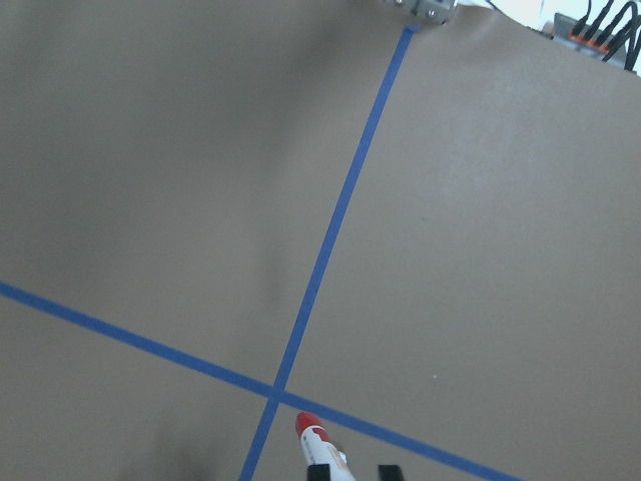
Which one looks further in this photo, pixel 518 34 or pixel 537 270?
pixel 518 34

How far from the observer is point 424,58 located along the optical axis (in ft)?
1.46

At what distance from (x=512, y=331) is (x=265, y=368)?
0.22 metres

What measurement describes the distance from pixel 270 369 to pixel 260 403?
29 millimetres

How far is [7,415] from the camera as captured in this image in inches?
14.82

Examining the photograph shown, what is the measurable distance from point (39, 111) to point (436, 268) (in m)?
0.38

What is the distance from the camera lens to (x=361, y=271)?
0.41 m

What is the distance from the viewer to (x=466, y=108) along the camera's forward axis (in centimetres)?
44.1

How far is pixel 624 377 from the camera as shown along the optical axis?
41.6 centimetres

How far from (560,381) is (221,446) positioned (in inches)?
11.78

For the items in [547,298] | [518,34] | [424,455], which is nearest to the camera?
[424,455]

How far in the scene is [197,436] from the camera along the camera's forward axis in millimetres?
384

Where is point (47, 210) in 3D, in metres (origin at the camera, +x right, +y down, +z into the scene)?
(-0.236, -0.027, 0.402)

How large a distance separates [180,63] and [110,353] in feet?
0.87

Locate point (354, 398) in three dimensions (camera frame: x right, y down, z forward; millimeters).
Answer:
(29, 133, 397)

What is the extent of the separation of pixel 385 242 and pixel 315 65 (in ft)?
0.58

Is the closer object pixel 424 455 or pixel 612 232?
pixel 424 455

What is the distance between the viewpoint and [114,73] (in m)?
0.42

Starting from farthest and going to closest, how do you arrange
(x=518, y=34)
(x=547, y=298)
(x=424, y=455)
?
(x=518, y=34), (x=547, y=298), (x=424, y=455)

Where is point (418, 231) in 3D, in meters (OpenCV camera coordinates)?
(0.089, -0.009, 0.422)

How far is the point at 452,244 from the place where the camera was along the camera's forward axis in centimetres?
42.2

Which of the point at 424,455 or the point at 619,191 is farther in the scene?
the point at 619,191

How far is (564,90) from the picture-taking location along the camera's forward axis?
17.73 inches
